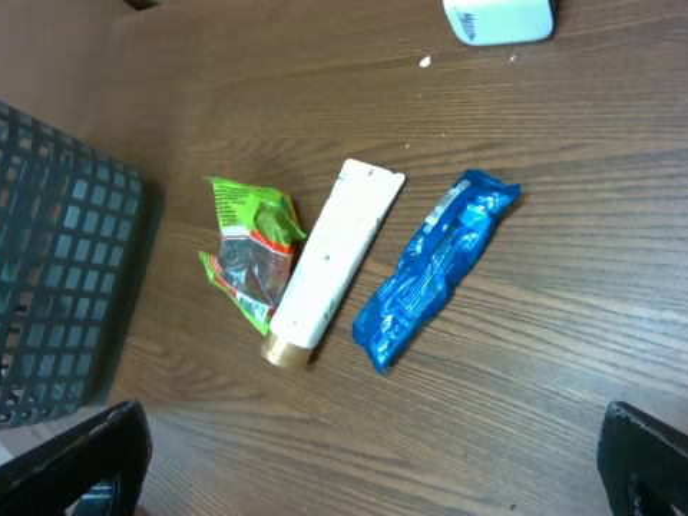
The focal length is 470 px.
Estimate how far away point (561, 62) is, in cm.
39.2
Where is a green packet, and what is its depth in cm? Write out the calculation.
Position in the image: (250, 265)
Opposite edges: (238, 305), (261, 187)
Apparent span = √((261 − 238)² + (305 − 187)²) = 120 px
True span ≈ 12.9 cm
Depth = focal length × true span ÷ apparent span = 470 × 12.9 ÷ 120 = 50.5 cm
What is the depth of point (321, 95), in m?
0.541
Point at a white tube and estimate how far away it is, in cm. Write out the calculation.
Position in the image: (367, 185)
Opposite edges: (277, 364), (376, 166)
Apparent span = √((376 − 277)² + (364 − 166)²) = 221 px
True span ≈ 21.4 cm
Depth = focal length × true span ÷ apparent span = 470 × 21.4 ÷ 221 = 45.5 cm
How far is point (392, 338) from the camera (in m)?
0.394
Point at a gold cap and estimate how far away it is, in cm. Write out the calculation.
Position in the image: (287, 356)
Opposite edges: (264, 344), (306, 362)
Apparent span = √((306 − 264)² + (362 − 344)²) = 46 px
True span ≈ 4.4 cm
Depth = focal length × true span ÷ apparent span = 470 × 4.4 ÷ 46 = 45.0 cm
